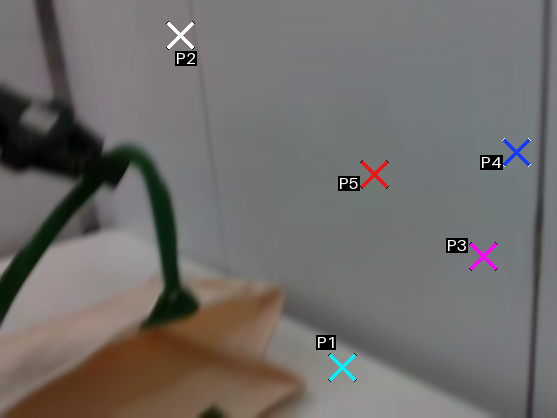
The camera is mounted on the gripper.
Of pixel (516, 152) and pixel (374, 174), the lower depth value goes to pixel (516, 152).
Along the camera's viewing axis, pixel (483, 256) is 408 mm out.
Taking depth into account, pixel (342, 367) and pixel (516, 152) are 231 mm apart.
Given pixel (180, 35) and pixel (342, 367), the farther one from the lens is pixel (180, 35).
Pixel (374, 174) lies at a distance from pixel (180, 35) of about 306 mm.
